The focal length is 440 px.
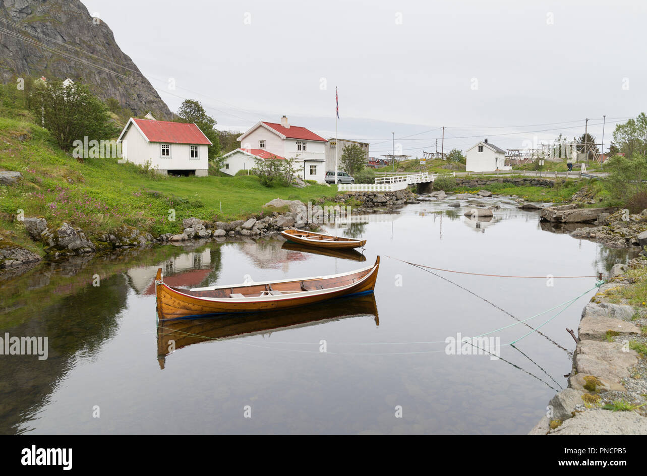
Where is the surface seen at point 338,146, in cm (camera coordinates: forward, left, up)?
(7665, -264, 1597)

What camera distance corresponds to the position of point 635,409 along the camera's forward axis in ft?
24.3

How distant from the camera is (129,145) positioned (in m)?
44.7

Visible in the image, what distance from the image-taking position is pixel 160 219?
31759 mm

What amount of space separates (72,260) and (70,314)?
9.81 meters

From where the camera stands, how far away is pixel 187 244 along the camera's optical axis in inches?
1183

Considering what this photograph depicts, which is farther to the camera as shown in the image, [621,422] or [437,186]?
[437,186]

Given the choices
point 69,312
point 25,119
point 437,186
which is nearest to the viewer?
point 69,312

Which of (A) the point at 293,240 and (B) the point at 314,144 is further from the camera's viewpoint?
(B) the point at 314,144

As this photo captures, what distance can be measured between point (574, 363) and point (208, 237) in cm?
2657

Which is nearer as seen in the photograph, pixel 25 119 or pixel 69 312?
pixel 69 312

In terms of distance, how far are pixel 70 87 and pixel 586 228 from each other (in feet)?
148

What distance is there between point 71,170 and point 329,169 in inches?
1904

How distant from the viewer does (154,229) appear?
1205 inches

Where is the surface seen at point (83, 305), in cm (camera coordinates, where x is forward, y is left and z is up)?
(1727, 944, -265)

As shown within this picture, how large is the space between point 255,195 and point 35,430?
3559 cm

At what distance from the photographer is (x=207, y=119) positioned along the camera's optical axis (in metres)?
56.5

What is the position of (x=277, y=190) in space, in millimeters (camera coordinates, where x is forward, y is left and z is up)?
(48418, 5113, 5252)

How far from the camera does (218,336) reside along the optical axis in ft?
48.1

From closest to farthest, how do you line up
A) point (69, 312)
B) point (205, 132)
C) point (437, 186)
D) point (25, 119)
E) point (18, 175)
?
point (69, 312)
point (18, 175)
point (25, 119)
point (205, 132)
point (437, 186)

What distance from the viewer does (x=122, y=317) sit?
1611cm

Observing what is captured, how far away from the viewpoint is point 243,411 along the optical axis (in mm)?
10135

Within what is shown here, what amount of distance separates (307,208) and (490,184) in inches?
1669
